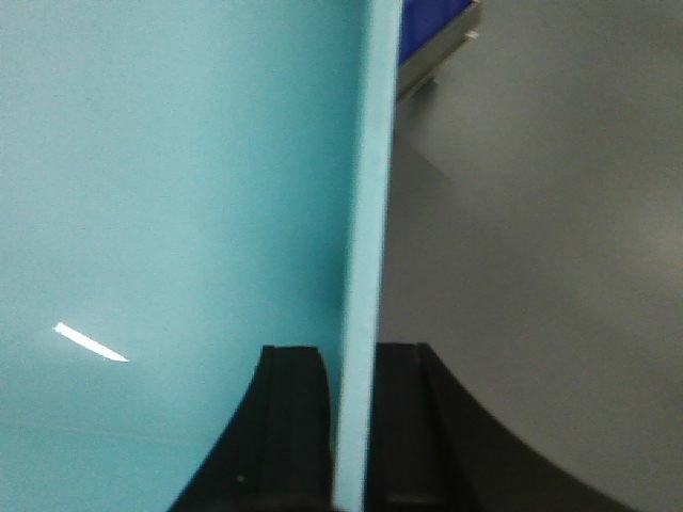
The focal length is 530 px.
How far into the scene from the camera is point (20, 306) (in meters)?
0.19

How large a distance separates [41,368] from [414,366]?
0.15 meters

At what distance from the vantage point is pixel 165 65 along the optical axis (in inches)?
7.49

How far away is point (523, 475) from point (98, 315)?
0.16 m

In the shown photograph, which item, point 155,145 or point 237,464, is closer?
point 237,464

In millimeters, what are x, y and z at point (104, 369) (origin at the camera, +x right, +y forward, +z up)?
(-83, 186, -46)

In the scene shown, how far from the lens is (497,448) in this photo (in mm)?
76

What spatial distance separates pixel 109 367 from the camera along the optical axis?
0.19 metres

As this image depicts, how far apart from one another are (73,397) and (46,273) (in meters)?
0.04

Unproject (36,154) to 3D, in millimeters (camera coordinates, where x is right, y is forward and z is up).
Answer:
(-109, 190, 30)

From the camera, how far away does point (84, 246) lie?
0.622ft

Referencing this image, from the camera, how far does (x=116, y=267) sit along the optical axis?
18.9cm

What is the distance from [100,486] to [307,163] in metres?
0.13

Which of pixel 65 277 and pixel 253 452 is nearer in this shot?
pixel 253 452

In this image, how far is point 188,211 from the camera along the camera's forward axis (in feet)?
0.63

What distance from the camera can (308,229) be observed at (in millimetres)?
196

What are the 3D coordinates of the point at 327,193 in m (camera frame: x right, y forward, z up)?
(-0.005, 0.196, 0.017)

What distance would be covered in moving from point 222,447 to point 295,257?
0.12 metres

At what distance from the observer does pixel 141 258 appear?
0.623 ft
